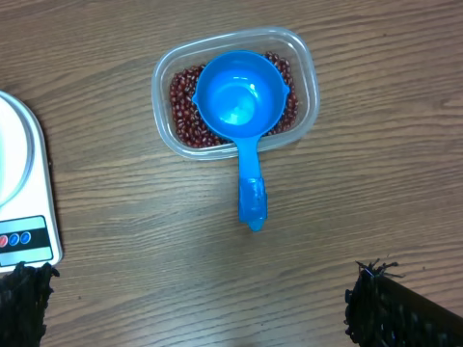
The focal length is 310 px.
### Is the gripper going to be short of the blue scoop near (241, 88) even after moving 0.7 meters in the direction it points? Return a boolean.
false

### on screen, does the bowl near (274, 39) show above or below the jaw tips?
above

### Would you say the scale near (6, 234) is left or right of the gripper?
left

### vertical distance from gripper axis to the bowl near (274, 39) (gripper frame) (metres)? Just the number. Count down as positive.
-0.063

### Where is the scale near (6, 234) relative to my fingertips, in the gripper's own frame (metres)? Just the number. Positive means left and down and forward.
[0.234, 0.147, 0.228]

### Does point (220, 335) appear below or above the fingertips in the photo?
below

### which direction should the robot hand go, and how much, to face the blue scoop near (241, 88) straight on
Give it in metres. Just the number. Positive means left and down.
[-0.039, -0.013]

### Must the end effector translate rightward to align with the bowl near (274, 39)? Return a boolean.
true

